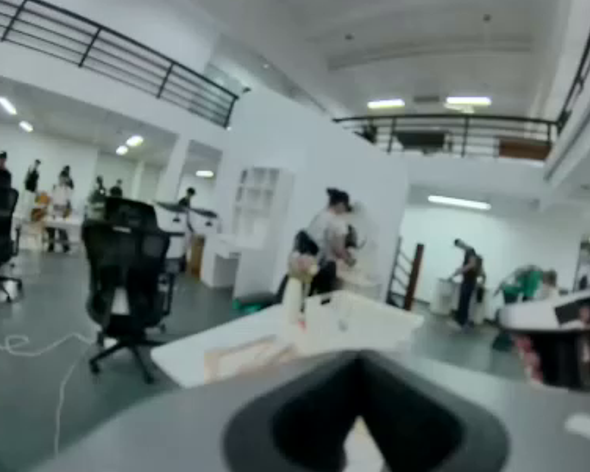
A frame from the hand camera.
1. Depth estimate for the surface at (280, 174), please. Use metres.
3.25 metres.
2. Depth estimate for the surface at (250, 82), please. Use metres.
5.18 metres.
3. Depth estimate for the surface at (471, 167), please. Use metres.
2.94 metres.
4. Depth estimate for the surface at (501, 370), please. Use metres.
1.74 metres.
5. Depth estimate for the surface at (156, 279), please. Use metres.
1.43 metres.
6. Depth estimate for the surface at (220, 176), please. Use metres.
4.63 metres.
